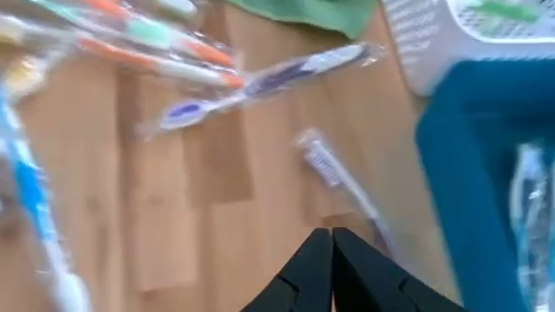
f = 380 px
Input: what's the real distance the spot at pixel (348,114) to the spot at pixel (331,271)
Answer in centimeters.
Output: The real-world distance between the spot at pixel (348,114) and the spot at pixel (331,271) is approximately 23.1 cm.
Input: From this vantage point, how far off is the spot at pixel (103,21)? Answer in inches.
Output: In camera coordinates, the spot at pixel (103,21) has a depth of 11.3 in.
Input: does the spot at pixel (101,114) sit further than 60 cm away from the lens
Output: No.
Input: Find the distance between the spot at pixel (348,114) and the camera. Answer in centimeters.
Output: From the viewpoint of this photo, the spot at pixel (348,114) is 29.9 cm away.
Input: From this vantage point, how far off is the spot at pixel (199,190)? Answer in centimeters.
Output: The z-distance from the camera to the spot at pixel (199,190) is 25.9 cm.
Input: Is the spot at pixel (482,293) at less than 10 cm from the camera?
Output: No.
